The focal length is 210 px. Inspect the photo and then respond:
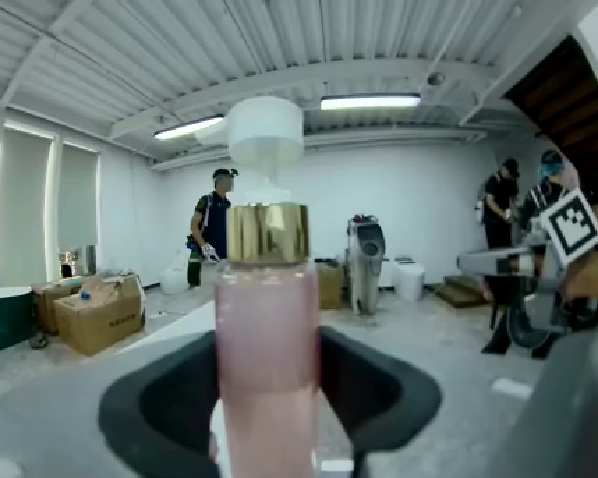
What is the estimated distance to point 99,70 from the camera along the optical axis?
107.5 cm

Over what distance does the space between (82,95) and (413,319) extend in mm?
4449

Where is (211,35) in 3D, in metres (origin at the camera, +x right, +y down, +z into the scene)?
(-0.647, -1.685, 1.193)

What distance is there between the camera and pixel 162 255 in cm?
345.2

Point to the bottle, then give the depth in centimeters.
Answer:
(268, 382), 7.4 centimeters

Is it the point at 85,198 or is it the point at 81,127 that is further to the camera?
the point at 85,198

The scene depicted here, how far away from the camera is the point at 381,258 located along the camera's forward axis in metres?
2.238

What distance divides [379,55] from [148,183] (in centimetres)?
391.3

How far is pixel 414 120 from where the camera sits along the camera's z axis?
2.943 m

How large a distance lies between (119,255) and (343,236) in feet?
11.637

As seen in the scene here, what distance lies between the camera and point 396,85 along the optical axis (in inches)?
83.69

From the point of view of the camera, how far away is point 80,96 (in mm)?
1261

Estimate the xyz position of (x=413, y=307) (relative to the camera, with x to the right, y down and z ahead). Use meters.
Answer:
(1.447, 0.854, 2.520)

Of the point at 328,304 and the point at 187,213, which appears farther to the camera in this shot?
the point at 187,213

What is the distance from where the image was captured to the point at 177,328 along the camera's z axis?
974mm

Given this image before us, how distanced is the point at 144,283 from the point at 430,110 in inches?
209.61

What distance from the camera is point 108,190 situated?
7.657 ft

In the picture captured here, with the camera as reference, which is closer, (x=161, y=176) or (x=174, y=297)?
(x=174, y=297)
